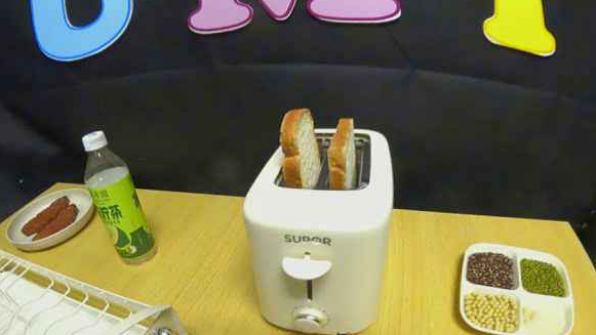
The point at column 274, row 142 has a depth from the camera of 58.2 cm.
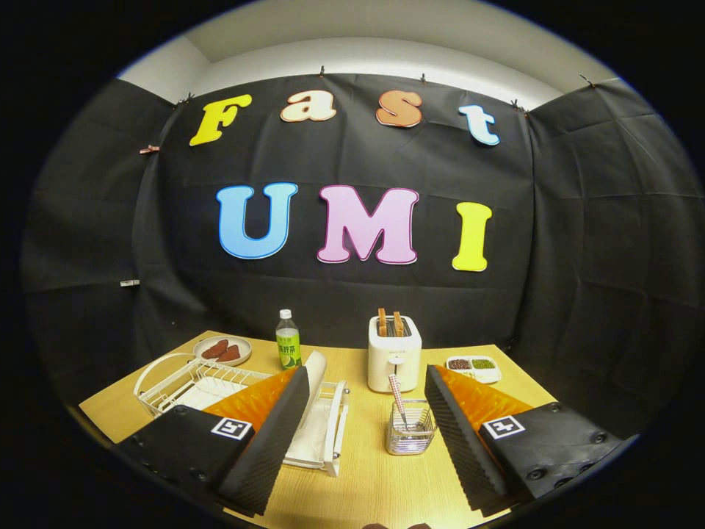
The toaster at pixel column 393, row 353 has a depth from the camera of 46.9 cm.
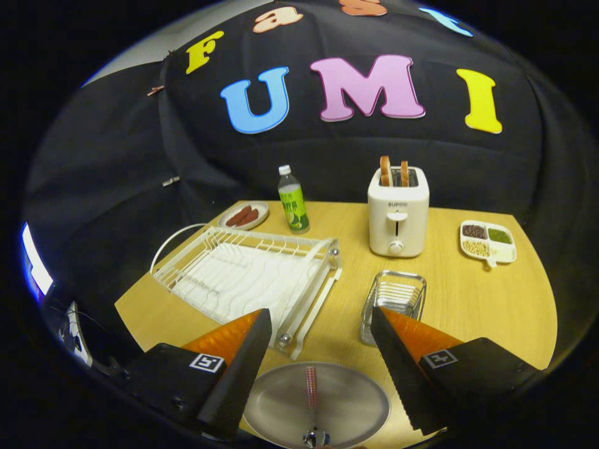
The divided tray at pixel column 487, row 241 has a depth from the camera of 31.3 cm.
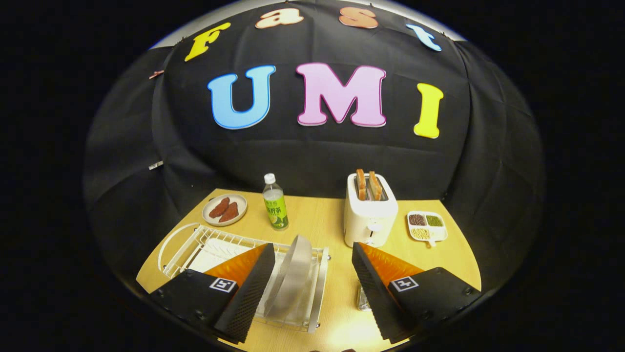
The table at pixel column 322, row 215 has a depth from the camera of 54.5 cm.
